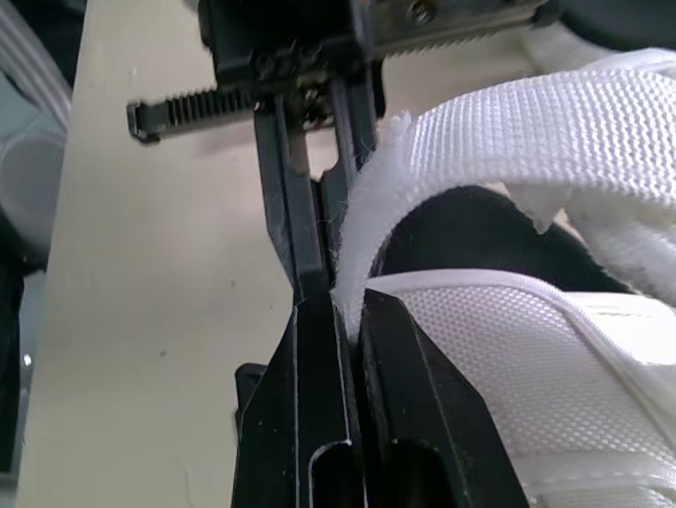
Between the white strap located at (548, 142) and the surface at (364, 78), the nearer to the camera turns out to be the white strap located at (548, 142).
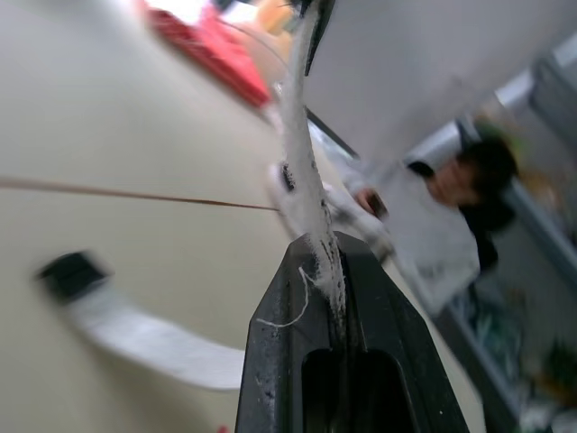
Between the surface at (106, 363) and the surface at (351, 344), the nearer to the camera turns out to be the surface at (351, 344).
